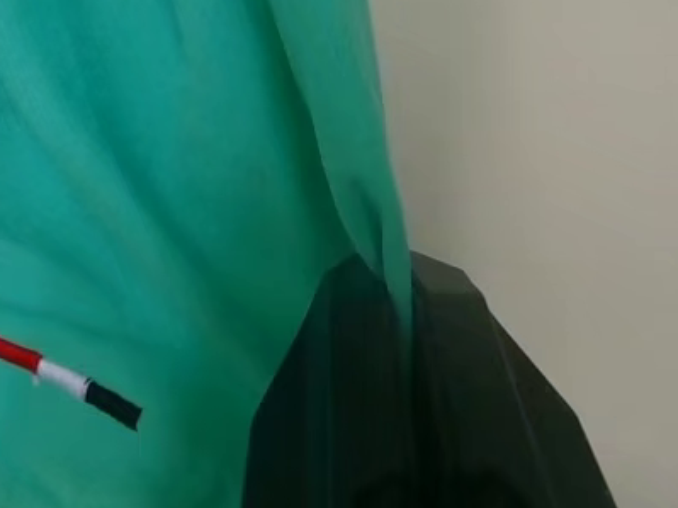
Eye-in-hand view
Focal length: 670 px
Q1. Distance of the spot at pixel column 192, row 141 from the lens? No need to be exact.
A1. 4 inches

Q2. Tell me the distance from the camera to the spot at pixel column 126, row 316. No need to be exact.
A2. 5 inches

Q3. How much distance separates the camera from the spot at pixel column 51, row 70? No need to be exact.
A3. 4 inches

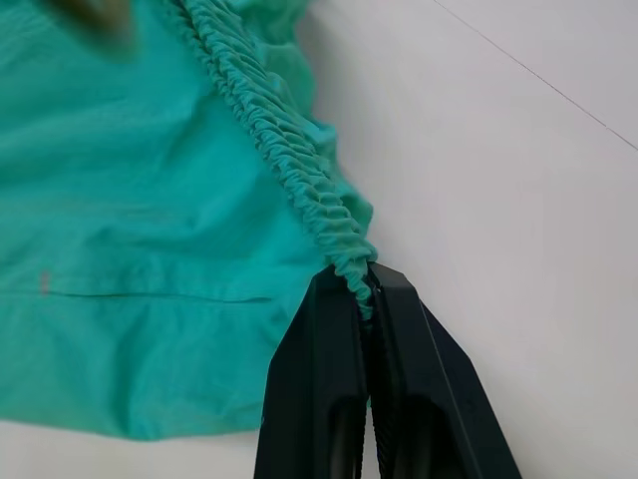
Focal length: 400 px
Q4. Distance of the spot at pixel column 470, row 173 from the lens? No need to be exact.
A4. 9 inches

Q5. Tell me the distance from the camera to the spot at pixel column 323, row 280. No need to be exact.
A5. 3 inches

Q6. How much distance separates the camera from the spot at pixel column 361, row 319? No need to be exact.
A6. 3 inches

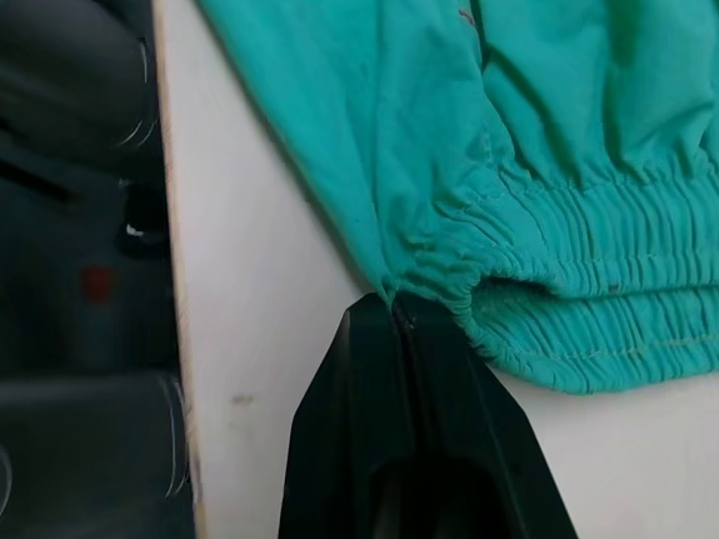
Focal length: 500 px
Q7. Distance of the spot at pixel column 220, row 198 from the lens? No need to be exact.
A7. 5 inches

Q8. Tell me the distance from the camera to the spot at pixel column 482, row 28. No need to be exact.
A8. 5 inches

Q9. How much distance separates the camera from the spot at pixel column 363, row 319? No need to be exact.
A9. 3 inches

